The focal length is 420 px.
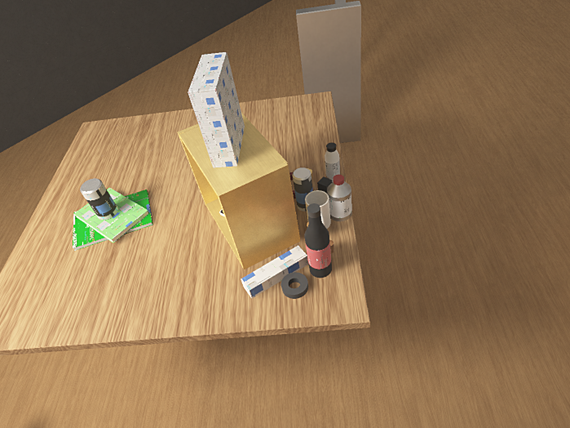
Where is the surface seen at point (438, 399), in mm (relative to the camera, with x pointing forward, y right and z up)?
(1569, 584, -703)

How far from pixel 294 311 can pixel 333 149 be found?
50.1cm

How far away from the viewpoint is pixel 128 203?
53.06 inches

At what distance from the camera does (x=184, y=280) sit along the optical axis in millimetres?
1138

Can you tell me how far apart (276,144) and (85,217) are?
0.684 metres

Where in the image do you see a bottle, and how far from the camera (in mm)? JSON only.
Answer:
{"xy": [332, 161], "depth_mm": 1269}

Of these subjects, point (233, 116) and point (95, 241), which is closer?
point (233, 116)

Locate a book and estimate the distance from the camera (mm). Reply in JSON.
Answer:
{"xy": [118, 221], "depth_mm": 1295}

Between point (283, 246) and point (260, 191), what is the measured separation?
0.227 metres

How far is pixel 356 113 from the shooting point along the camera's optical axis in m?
2.560

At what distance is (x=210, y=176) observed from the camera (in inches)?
38.85

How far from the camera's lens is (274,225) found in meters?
1.085

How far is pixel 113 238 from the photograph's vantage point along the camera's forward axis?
1.253 m

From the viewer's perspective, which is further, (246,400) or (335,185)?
(246,400)

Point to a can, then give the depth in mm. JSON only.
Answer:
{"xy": [302, 186], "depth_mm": 1179}

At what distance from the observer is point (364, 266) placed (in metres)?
2.032

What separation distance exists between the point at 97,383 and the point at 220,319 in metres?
1.105

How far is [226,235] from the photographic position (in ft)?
3.986

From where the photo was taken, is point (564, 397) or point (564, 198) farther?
point (564, 198)

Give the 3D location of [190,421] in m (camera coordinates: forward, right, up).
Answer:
(1.633, -0.375, -0.819)
